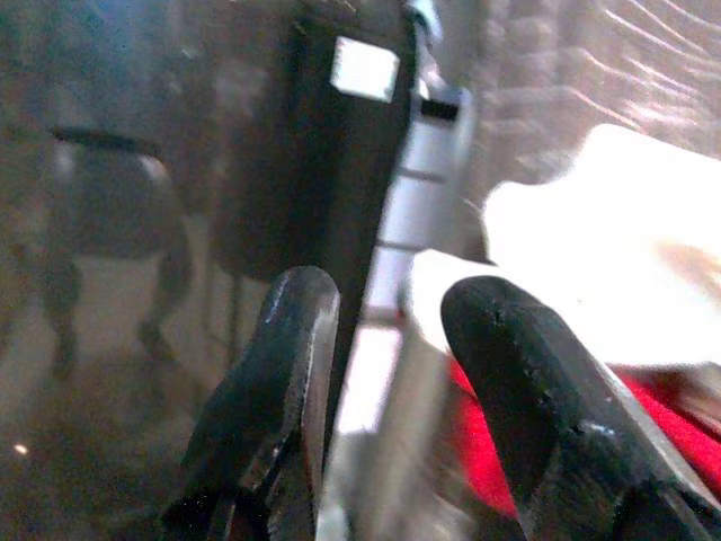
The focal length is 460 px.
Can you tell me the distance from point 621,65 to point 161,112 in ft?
1.266

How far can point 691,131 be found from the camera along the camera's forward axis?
0.798 ft

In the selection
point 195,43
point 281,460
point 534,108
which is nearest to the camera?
point 281,460

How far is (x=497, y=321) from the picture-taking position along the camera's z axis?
7.5 cm

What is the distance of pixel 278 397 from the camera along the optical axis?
0.200 ft

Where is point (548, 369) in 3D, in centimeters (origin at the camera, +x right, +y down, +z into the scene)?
(2.7, 1.5, 6.4)

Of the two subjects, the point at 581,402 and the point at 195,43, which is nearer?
the point at 581,402

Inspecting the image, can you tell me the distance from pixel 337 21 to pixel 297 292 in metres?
0.446

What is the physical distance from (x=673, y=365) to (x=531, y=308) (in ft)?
0.317

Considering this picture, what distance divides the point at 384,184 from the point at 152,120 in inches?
9.91

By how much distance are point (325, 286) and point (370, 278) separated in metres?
0.491

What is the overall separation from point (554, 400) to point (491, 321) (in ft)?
0.059

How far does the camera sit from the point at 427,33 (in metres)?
0.478

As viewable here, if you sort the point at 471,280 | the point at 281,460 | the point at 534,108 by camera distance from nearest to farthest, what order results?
the point at 281,460 → the point at 471,280 → the point at 534,108

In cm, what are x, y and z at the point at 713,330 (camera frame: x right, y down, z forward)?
(10.9, 2.1, 14.1)

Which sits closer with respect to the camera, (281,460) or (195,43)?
(281,460)

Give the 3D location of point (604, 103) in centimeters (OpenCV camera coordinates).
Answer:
(11.7, -7.7, 21.8)

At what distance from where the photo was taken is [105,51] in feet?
1.319

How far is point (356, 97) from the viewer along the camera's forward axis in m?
0.487

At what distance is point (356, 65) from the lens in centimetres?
47.4

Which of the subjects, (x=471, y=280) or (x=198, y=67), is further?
(x=198, y=67)

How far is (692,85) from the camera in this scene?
23.9 cm

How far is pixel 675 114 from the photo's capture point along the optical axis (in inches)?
9.31
